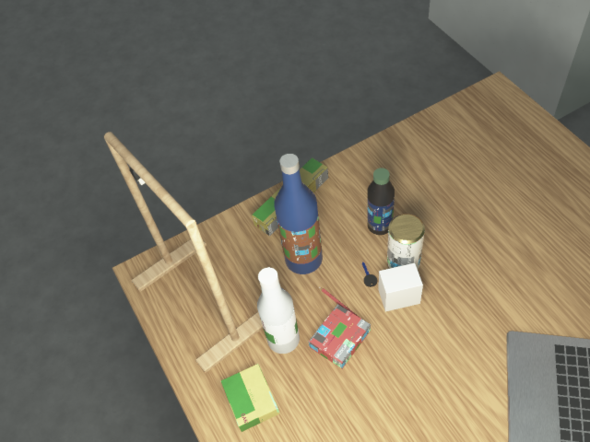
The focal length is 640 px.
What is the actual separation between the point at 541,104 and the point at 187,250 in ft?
5.47

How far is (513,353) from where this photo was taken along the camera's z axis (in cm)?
111.8

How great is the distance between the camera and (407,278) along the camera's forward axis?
1.16 meters

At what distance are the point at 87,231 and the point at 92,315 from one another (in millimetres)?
342

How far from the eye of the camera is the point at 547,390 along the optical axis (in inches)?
42.28

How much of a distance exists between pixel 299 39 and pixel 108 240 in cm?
121.7

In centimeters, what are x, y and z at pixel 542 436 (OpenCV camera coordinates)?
(40.6, 35.5, 103.2)

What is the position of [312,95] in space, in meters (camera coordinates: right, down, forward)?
(0.074, -0.510, 2.599)

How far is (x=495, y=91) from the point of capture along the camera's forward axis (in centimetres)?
150.5

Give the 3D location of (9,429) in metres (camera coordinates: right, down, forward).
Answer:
(-0.829, 0.608, 1.912)

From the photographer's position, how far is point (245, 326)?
1.20 meters

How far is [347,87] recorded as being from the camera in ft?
8.56

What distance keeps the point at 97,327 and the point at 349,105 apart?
1.26m

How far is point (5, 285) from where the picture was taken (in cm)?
220.2

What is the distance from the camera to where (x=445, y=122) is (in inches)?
57.55

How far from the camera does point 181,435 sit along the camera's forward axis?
1.85 m

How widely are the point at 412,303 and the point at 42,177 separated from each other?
1758mm
